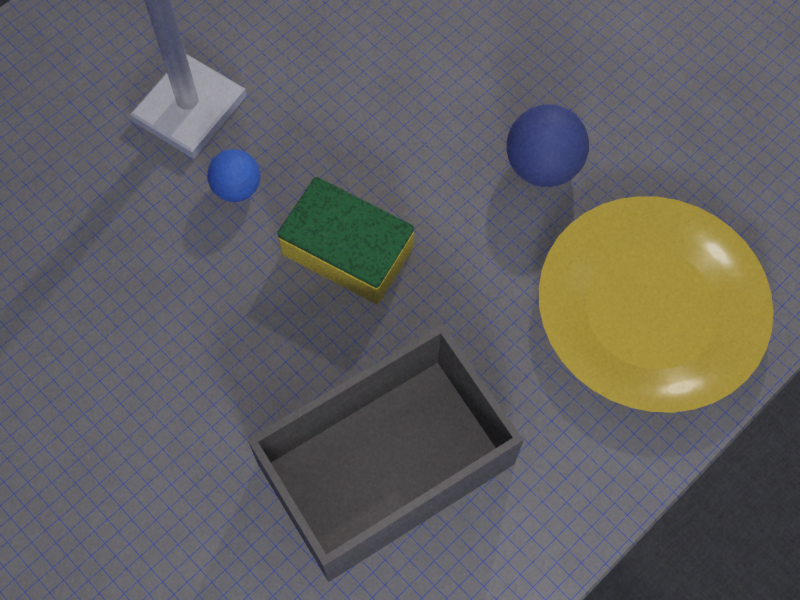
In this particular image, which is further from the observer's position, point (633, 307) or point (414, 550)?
point (633, 307)

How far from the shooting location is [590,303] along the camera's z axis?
0.925m

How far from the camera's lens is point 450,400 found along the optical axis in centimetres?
89.4

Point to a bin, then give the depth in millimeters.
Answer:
(386, 450), 878 millimeters

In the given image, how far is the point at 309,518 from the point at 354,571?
0.167ft

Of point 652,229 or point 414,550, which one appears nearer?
point 414,550

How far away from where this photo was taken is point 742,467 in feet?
5.530

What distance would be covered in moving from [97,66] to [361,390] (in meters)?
0.391

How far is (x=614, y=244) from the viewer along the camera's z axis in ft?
3.087

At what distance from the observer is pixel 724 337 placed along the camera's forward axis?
2.986ft

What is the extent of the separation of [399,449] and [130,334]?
231mm

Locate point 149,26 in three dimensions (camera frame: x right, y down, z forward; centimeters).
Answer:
(-22.1, -24.1, 102.8)

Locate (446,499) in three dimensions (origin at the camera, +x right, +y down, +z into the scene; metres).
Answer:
(0.033, 0.143, 0.837)

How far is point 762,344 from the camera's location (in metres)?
0.896

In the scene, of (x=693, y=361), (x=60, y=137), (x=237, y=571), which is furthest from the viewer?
(x=60, y=137)

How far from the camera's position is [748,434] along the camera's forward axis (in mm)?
1705

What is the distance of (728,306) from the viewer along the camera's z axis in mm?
920

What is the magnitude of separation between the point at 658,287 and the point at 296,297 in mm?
289
